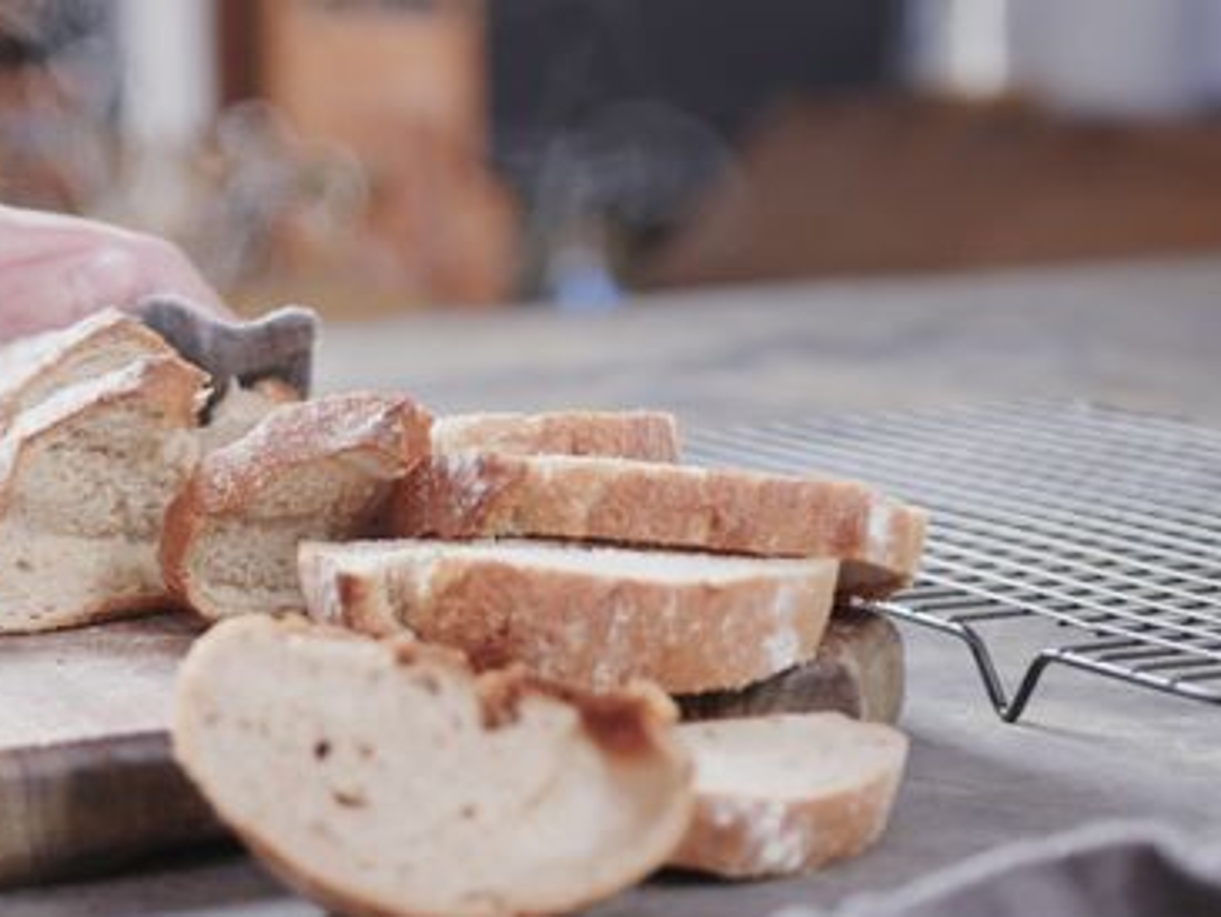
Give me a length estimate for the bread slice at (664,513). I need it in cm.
It measures roughly 11.5 centimeters.

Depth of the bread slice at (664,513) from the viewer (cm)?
Roughly 97.3 centimeters from the viewpoint.

